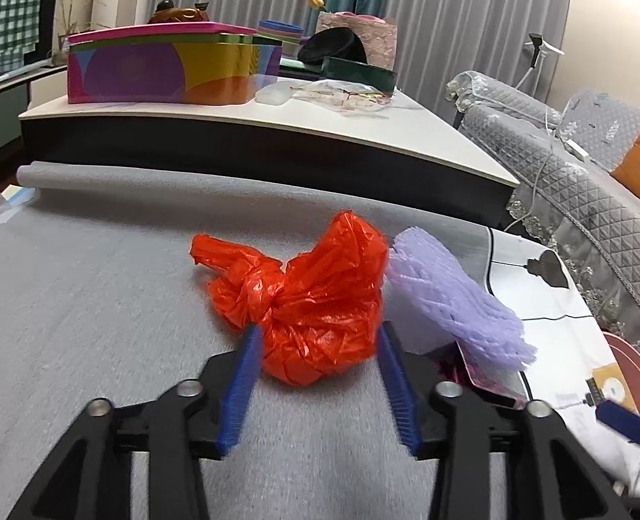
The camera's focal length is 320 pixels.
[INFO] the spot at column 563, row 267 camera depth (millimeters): 304
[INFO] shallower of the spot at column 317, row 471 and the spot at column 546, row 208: spot at column 317, row 471
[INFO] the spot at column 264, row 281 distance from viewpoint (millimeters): 166
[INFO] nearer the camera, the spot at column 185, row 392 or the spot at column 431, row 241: spot at column 185, row 392
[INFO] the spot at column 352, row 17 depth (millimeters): 618
